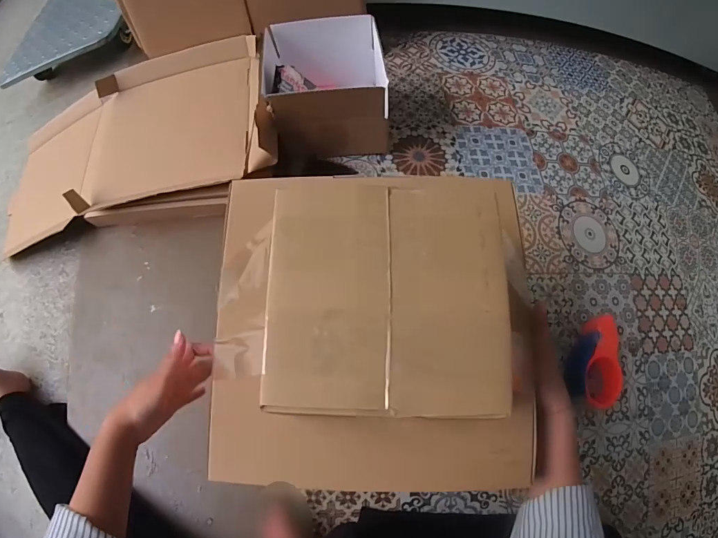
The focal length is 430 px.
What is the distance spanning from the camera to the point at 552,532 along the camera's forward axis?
323mm

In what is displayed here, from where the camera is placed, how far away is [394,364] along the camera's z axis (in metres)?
0.278

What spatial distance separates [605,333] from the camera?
574 mm

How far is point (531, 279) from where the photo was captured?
0.666m

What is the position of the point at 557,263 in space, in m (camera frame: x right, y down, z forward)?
(0.344, -0.021, 0.679)

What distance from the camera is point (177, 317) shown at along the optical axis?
650 millimetres

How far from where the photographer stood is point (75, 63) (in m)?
0.935

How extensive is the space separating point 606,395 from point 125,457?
2.087ft

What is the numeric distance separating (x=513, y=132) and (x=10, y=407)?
108.0 cm

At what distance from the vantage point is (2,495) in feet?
1.811

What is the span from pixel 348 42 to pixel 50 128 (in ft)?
2.445

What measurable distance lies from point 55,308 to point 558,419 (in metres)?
0.869

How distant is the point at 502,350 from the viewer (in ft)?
0.918

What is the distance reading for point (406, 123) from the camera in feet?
2.546

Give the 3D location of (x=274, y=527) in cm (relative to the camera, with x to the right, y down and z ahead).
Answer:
(-11.1, 35.8, 50.4)

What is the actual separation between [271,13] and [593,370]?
32.68 inches

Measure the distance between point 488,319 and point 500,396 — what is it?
0.178ft

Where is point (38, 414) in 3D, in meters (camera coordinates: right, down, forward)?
(-0.546, 0.233, 0.543)
